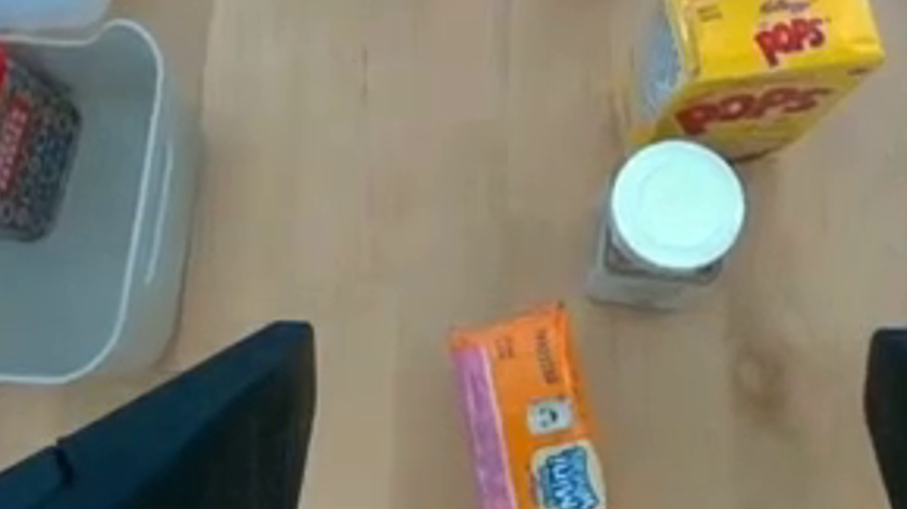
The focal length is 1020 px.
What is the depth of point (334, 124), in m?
0.462
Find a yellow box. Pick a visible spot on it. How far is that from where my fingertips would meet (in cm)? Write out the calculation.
Where the fingertips would meet: at (586, 370), depth: about 11.0 cm
Yellow box: at (764, 48), depth: about 33.8 cm
Forward = object depth - fingertip depth = 33.8 - 11.0 = 22.8 cm
Right of the fingertips: about 8.0 cm
Down from the fingertips: about -6.7 cm
Distance = sqrt(forward^2 + right^2 + down^2) = sqrt(22.8^2 + 8.0^2 + (-6.7)^2) = 25.1 cm
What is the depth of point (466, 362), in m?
0.317
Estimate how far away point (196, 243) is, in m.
0.449
